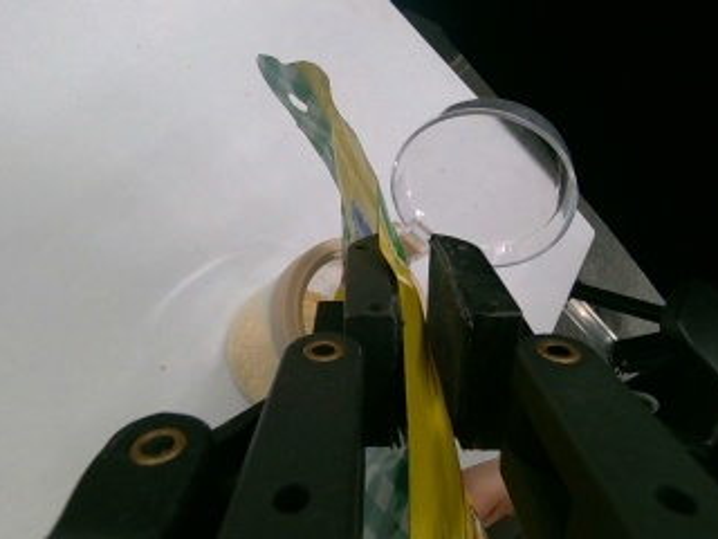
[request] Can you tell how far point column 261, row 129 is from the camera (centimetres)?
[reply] 34.3 cm
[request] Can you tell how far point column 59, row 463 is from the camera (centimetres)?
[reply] 23.1 cm
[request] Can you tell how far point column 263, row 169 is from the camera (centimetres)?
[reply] 33.4 cm
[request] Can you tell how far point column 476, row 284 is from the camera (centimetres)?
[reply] 8.7 cm
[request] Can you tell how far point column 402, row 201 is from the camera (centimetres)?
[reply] 22.8 cm
